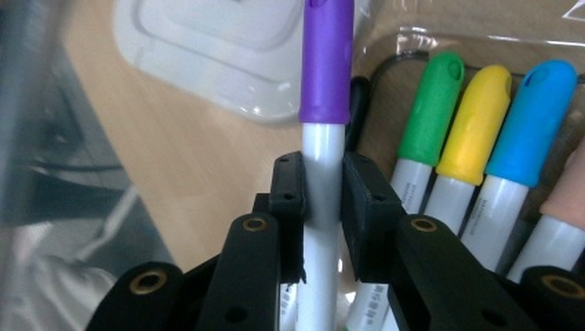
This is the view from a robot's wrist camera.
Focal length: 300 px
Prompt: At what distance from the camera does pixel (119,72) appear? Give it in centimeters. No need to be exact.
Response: 22 centimeters

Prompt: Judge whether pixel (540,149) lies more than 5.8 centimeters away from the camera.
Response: yes

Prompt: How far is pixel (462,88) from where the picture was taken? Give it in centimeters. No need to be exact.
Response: 13 centimeters

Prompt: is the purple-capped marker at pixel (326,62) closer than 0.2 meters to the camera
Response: yes

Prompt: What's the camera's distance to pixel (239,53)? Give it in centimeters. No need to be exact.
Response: 18 centimeters

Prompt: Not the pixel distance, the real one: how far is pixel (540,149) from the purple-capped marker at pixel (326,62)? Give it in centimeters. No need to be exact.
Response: 9 centimeters

